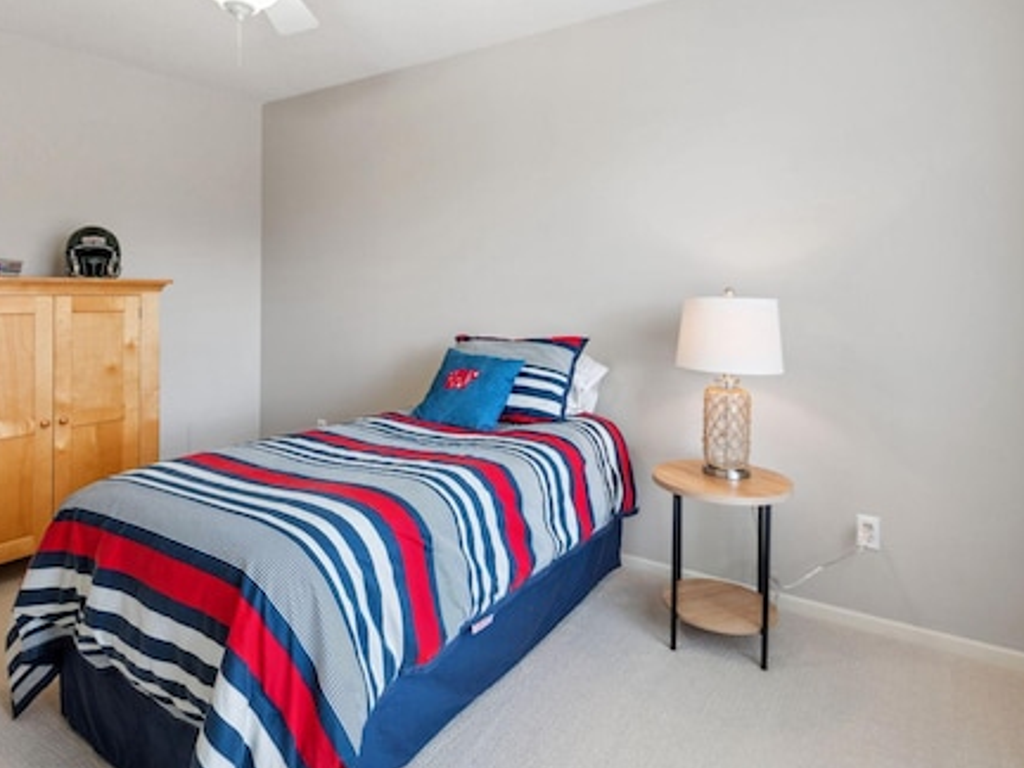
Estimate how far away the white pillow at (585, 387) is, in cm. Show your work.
Edges: (589, 353), (575, 415)
Actual size ≈ 28.6 cm
Apparent size = √((589 - 575)² + (415 - 353)²) = 64 px
Focal length ≈ 700 px
Distance = focal length · actual size / apparent size = 700 · 28.6 / 64 = 312.8 cm
